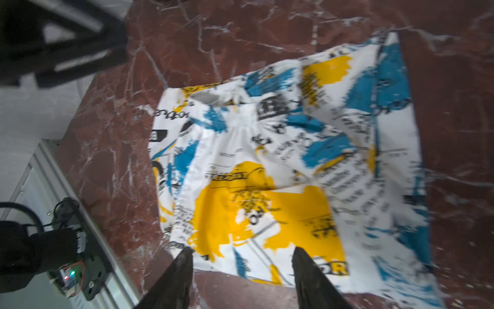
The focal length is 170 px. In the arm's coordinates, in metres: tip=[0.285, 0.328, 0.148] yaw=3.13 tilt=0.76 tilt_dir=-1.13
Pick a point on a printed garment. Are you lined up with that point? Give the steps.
Printed garment: pixel (285, 150)
Going straight down, the gripper lands at: (270, 227)
Gap right in the image ~ 0.018 m
Gap up in the image ~ 0.067 m
Image right, in the arm's axes = (cos(yaw), sin(yaw)) = (cos(3.13), sin(3.13)) = (-1.000, 0.012)
Image up, in the arm's axes = (-sin(yaw), cos(yaw)) = (-0.012, -1.000)
Move = gap right * image right + gap up * image up = 0.018 * (-1.000, 0.012) + 0.067 * (-0.012, -1.000) = (-0.019, -0.067) m
New position = tip + move = (0.285, 0.328) + (-0.019, -0.067) = (0.266, 0.261) m
Distance to move = sqrt((-0.019)**2 + (-0.067)**2) = 0.070 m
Lined up (within 0.02 m)? 0.070 >= 0.02, so no
